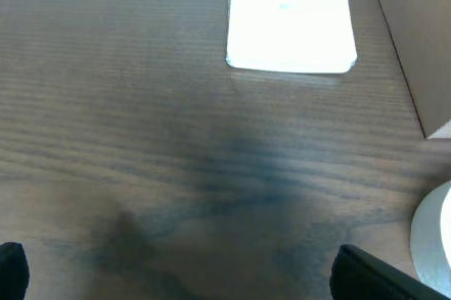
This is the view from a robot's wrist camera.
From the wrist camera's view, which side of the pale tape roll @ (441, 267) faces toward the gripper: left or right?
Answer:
Left
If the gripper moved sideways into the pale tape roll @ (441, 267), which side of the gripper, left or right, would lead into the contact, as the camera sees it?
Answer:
Right
